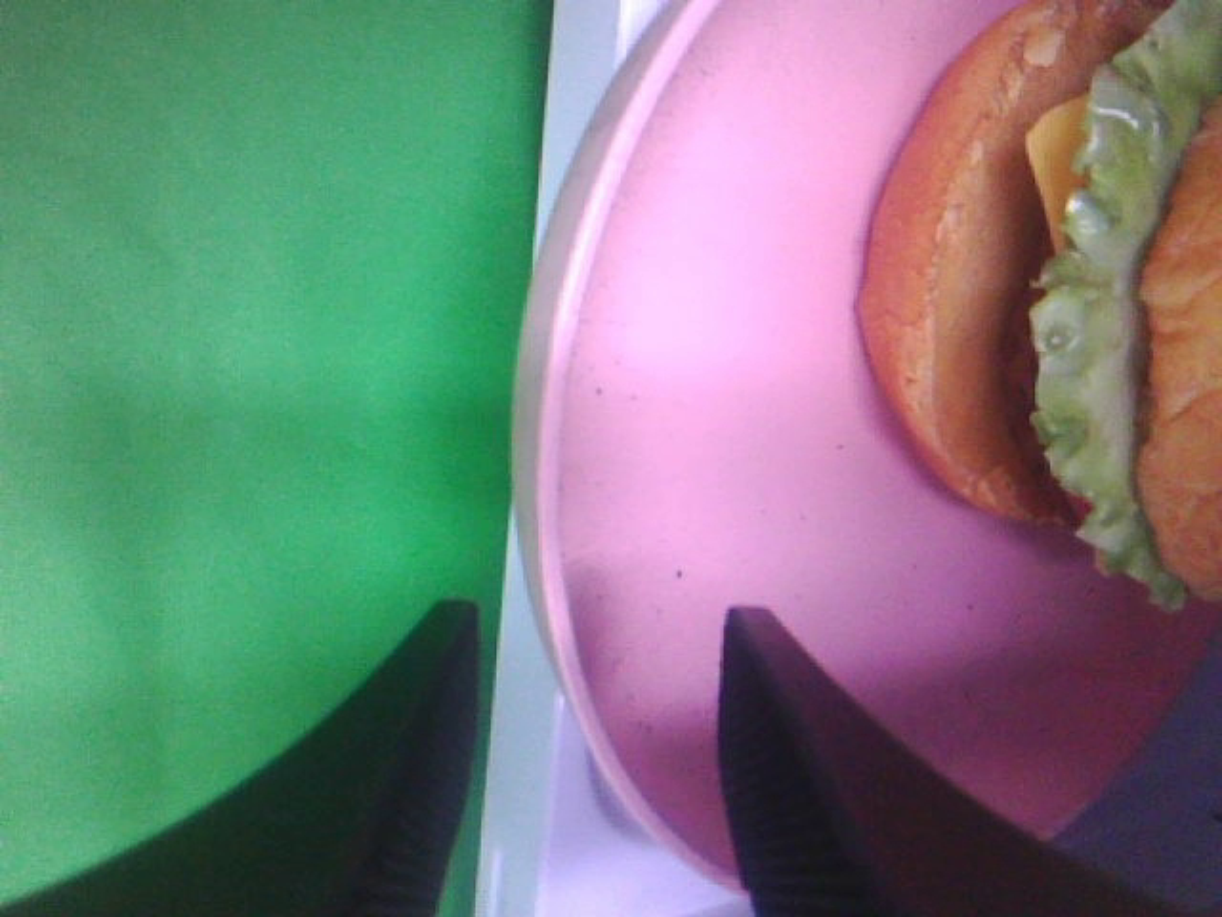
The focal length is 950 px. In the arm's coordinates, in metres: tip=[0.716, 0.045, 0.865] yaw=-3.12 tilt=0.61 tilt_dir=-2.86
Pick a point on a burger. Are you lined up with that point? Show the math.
Burger: at (1041, 325)
Where the gripper would land if it went straight down: (323, 475)
Gap right in the image ≈ 0.083 m
Gap up in the image ≈ 0.039 m
Image right, in the arm's axes = (cos(yaw), sin(yaw)) = (cos(-3.12), sin(-3.12)) = (-1.000, -0.022)
Image up, in the arm's axes = (-sin(yaw), cos(yaw)) = (0.022, -1.000)
Move = gap right × image right + gap up × image up = 0.083 × (-1.000, -0.022) + 0.039 × (0.022, -1.000) = (-0.082, -0.041) m
Target = tip + move = (0.716, 0.045) + (-0.082, -0.041) = (0.634, 0.004) m
Length of the move = √((-0.082)² + (-0.041)²) = 0.092 m
Lined up (within 0.02 m)? 0.092 ≥ 0.02, so no
